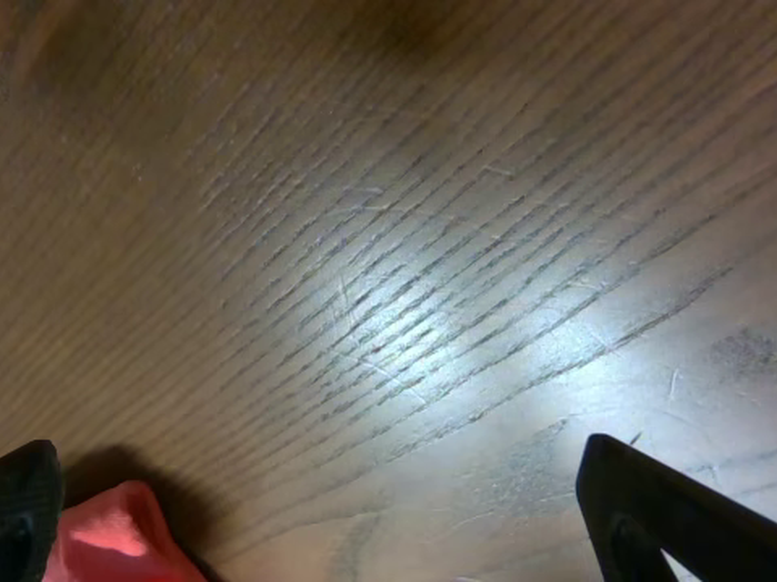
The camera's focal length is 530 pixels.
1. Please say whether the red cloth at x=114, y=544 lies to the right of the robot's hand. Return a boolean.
False
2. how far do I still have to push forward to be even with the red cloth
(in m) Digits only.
0.068
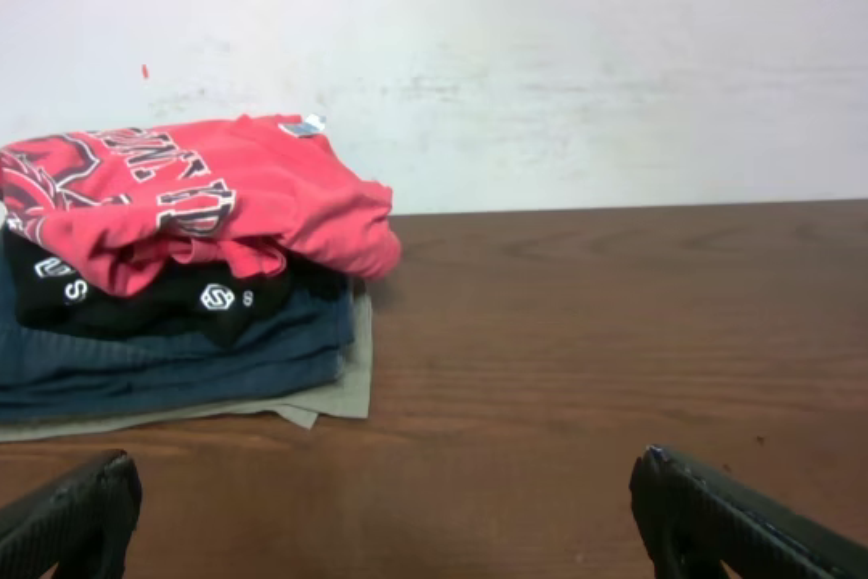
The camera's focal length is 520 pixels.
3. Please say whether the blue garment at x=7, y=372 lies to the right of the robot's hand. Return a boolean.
False
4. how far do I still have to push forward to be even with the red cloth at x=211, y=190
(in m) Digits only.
0.232
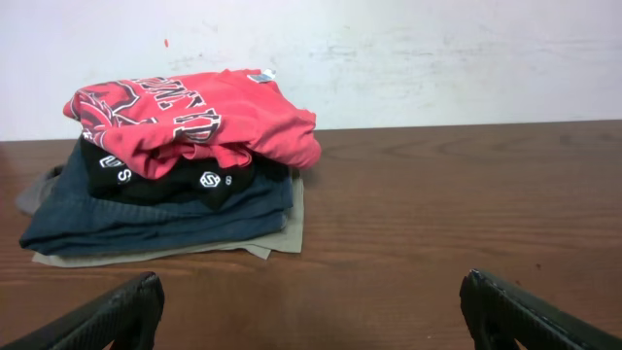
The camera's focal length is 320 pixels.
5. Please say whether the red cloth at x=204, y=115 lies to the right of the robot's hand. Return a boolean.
False
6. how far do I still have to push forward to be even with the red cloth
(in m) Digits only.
0.231
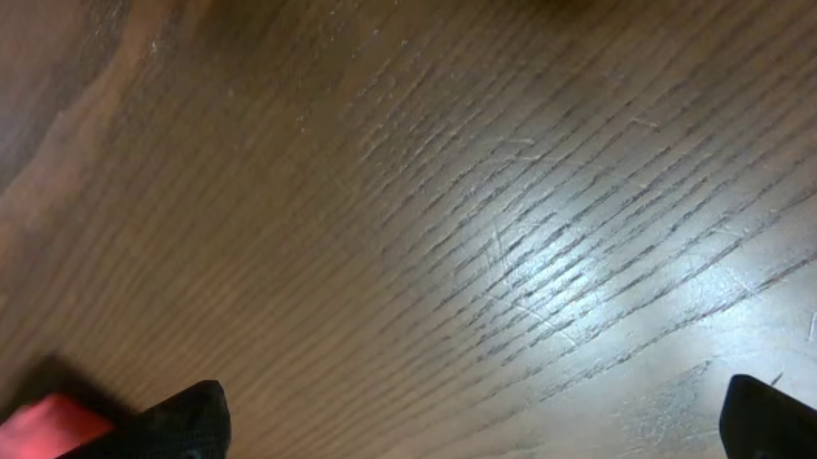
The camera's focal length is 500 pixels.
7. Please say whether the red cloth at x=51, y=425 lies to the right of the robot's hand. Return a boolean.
False
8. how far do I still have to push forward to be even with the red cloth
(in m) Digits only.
0.085
